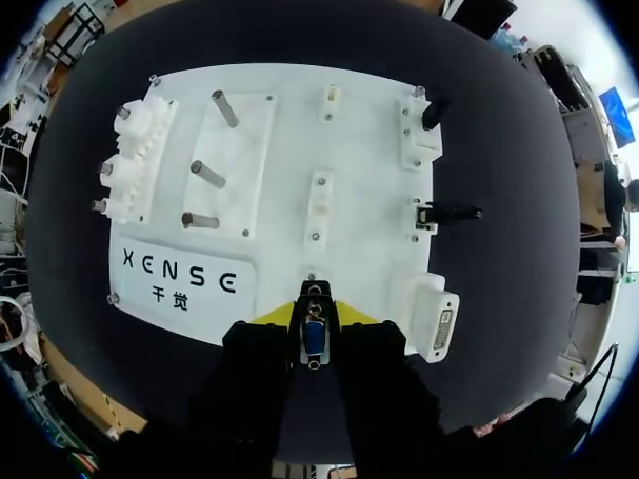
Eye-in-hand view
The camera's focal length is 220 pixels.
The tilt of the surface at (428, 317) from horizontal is 86°.
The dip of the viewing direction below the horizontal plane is 85°.
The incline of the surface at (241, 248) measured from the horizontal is 1°.
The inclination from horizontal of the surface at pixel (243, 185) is 3°.
